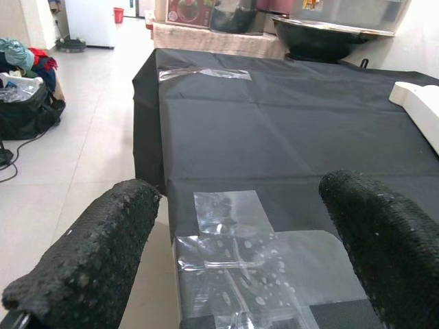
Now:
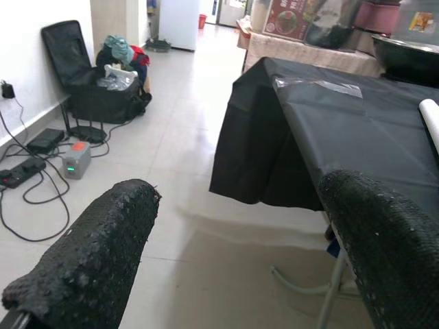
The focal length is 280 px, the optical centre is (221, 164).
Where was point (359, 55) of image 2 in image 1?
[266, 37]
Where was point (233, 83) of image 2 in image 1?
[133, 80]
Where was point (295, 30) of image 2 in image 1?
[199, 17]
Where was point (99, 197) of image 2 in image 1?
on the gripper
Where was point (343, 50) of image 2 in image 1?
[251, 33]
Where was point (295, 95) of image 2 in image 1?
[174, 89]
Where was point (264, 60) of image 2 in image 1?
[155, 52]
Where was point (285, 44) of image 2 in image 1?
[191, 32]
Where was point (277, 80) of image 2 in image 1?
[160, 73]
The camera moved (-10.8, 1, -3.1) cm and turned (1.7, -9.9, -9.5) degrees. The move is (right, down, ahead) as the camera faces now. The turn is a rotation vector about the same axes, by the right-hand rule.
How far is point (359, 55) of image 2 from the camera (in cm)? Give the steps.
Same point in image 1: (266, 37)
Lens distortion: small
Corrected for the turn = (266, 37) rotated by (-1.7, 9.9, 9.5) degrees = (337, 54)
Disparity in x = 337 - 359 = -22 px
Pixels from centre = 337 - 221 = 116 px
Depth = (focal length * move right - pixels from centre * move ahead) / disparity = (280 * (-10.8) - 116 * (-3.1)) / (-22) = (-3024 - (-359.6)) / (-22) = -2664.4 / (-22) = 121.1 cm
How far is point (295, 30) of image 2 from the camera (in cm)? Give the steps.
Same point in image 1: (199, 17)
Lens distortion: small
Corrected for the turn = (199, 17) rotated by (-1.7, 9.9, 9.5) degrees = (271, 29)
Disparity in x = 271 - 295 = -24 px
Pixels from centre = 271 - 221 = 50 px
Depth = (focal length * move right - pixels from centre * move ahead) / disparity = (280 * (-10.8) - 50 * (-3.1)) / (-24) = (-3024 - (-155)) / (-24) = -2869 / (-24) = 119.5 cm
